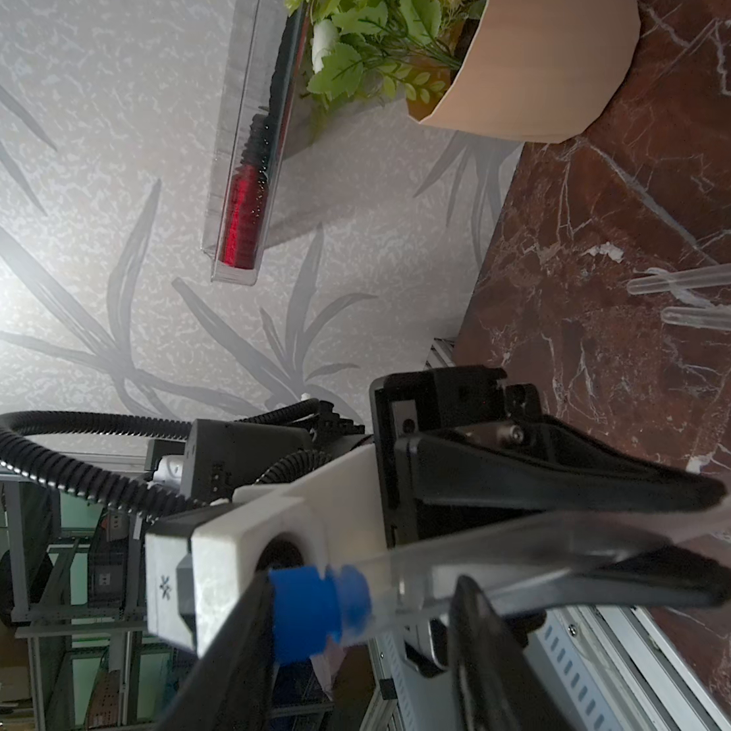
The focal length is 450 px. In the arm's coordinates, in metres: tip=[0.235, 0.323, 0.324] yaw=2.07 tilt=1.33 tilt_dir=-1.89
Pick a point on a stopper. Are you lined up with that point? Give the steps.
Stopper: pixel (315, 607)
Going straight down, the gripper lands at: (595, 579)
Offset right in the image ≈ 0.008 m (as if seen from straight overhead; perspective puts the point's pixel left of the landing spot)
Offset up in the image ≈ -0.001 m
Image right, in the arm's axes = (cos(yaw), sin(yaw)) = (cos(2.07), sin(2.07)) = (-0.479, 0.878)
Image up, in the arm's axes = (-sin(yaw), cos(yaw)) = (-0.878, -0.479)
Move = offset right × image right + offset up × image up = 0.008 × (-0.479, 0.878) + (-0.001) × (-0.878, -0.479) = (-0.003, 0.008) m
Target = tip + move = (0.235, 0.323) + (-0.003, 0.008) = (0.232, 0.331) m
Length of the move = √((-0.003)² + 0.008²) = 0.009 m
Lined up (within 0.02 m)? 0.009 < 0.02, so yes
